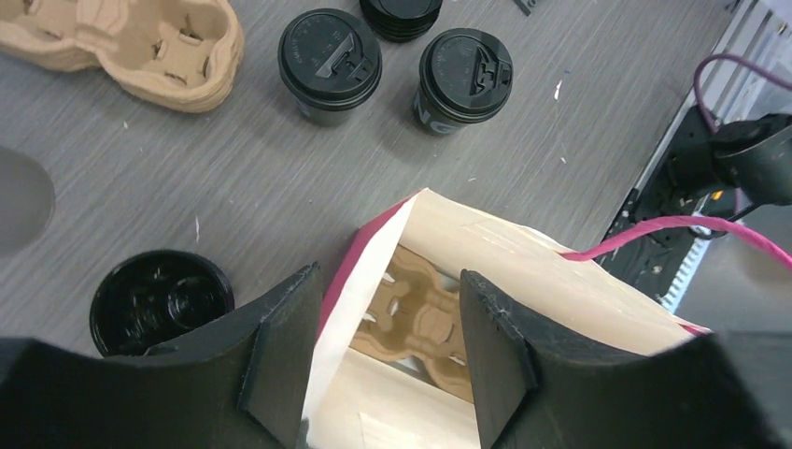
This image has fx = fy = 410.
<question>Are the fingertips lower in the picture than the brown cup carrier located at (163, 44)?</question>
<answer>Yes</answer>
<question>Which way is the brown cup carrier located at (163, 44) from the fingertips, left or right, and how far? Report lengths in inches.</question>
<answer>Left by 8.5 inches</answer>
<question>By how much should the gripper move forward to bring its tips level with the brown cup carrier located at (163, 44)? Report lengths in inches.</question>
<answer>11.4 inches</answer>
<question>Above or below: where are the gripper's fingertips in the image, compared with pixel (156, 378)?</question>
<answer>Above</answer>
